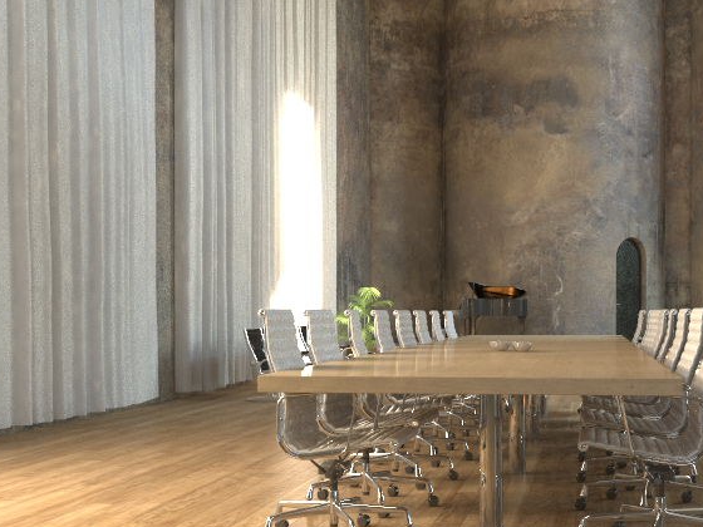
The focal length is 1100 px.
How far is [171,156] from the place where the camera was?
1297 cm

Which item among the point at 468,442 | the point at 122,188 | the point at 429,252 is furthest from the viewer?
the point at 429,252

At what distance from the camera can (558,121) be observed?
77.0 ft

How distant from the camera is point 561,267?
23324mm

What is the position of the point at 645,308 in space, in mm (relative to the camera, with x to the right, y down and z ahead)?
(6453, 975, 23891)

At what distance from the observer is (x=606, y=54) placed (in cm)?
2360

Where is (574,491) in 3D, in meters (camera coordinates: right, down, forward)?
(1.25, 1.27, 6.05)

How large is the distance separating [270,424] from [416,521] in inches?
188

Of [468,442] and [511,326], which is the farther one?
[511,326]

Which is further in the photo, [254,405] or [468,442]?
[254,405]

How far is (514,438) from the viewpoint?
265 inches

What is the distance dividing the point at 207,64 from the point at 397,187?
11.4 metres

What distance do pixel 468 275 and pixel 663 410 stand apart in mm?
18389

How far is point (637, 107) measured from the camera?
23889mm

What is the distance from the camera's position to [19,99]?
9.21 meters

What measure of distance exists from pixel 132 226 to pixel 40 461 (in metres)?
4.26

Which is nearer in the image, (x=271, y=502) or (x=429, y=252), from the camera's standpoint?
(x=271, y=502)

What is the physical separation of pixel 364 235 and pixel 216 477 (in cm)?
1725

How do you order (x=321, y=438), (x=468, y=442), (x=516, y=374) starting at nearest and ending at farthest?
(x=516, y=374) → (x=321, y=438) → (x=468, y=442)

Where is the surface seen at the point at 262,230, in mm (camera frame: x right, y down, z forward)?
(-1242, -459, 15725)

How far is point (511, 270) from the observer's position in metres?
23.7

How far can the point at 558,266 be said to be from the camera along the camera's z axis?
23.3 meters

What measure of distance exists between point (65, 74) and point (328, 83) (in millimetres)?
10252
